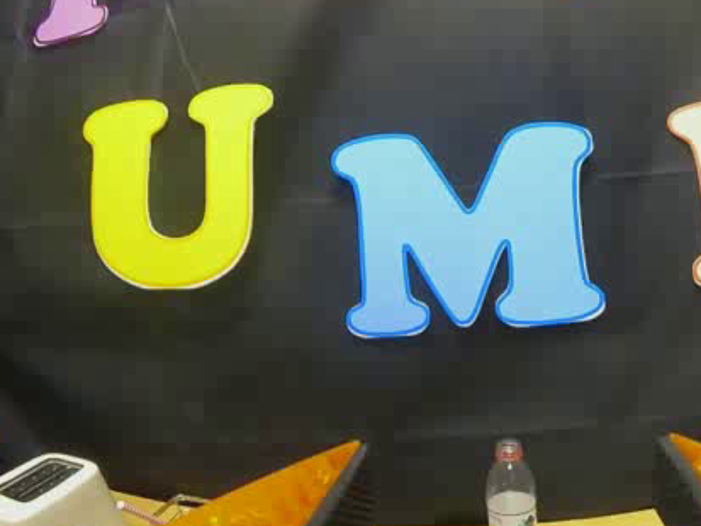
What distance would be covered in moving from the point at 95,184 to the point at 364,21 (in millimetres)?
492

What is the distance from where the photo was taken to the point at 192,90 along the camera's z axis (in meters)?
0.769

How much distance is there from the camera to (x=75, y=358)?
801 mm

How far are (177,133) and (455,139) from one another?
1.361ft

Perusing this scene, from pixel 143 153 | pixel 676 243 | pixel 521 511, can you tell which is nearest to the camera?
pixel 521 511

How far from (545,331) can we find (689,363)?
217 mm

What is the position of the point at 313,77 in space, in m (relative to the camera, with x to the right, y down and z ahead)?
(-0.065, -0.298, 0.746)

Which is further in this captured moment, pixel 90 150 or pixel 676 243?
pixel 90 150

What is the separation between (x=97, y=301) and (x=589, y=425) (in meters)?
0.758

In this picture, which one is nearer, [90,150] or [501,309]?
[501,309]

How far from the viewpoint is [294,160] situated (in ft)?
2.471

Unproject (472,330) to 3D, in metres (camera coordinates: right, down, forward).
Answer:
(0.160, 0.103, 0.707)

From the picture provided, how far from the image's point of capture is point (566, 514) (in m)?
0.684

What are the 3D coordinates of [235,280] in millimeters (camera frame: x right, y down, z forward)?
(-168, 30, 773)

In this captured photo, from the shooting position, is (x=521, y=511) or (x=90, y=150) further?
(x=90, y=150)

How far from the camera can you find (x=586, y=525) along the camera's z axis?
2.111 ft

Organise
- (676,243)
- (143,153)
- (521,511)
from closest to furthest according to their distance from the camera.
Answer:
(521,511), (676,243), (143,153)

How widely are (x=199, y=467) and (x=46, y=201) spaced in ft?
1.740

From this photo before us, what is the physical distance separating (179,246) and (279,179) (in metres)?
0.184

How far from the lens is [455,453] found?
0.723 meters

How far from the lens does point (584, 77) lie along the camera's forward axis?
66.4 cm

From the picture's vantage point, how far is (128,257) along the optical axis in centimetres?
77.5

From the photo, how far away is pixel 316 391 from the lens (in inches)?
29.91
